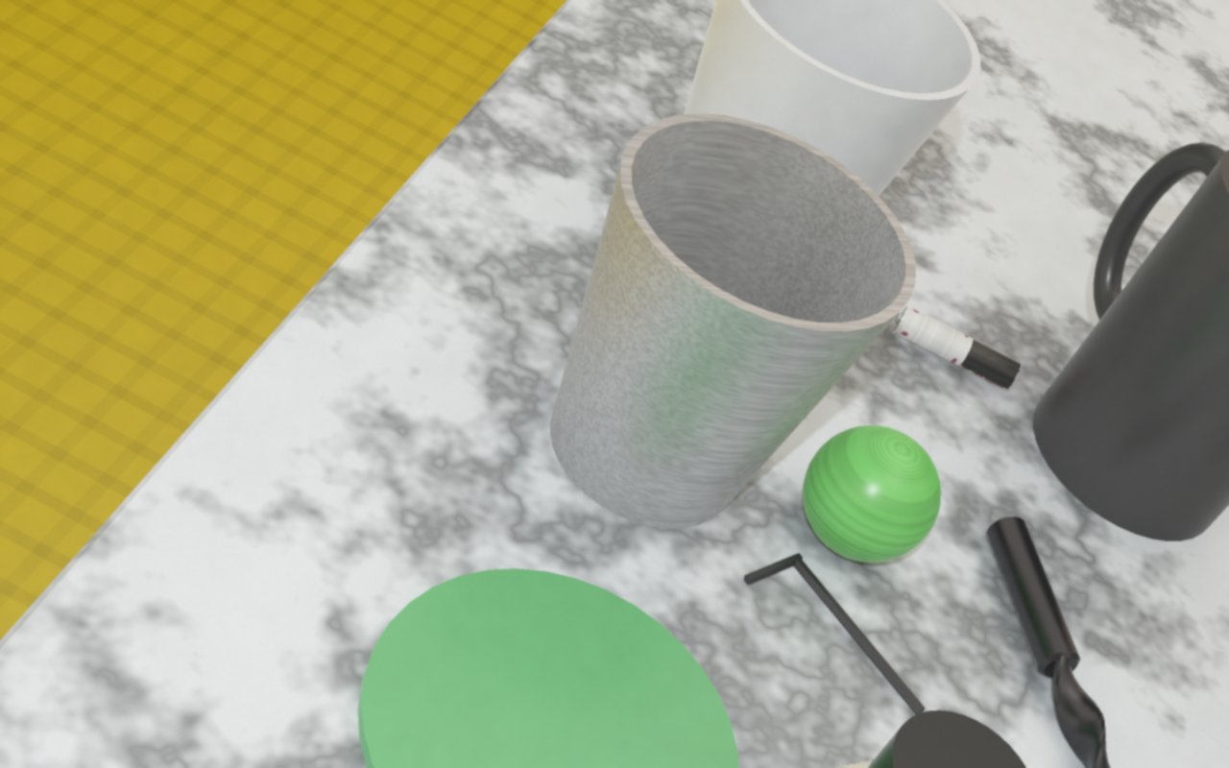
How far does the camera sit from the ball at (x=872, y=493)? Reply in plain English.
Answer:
The camera depth at the ball at (x=872, y=493) is 0.474 m.
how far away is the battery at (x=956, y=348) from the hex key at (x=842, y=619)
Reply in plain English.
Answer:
The direct distance between the hex key at (x=842, y=619) and the battery at (x=956, y=348) works out to 0.138 m.
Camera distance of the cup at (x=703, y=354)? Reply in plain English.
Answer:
The distance from the camera to the cup at (x=703, y=354) is 0.425 m.
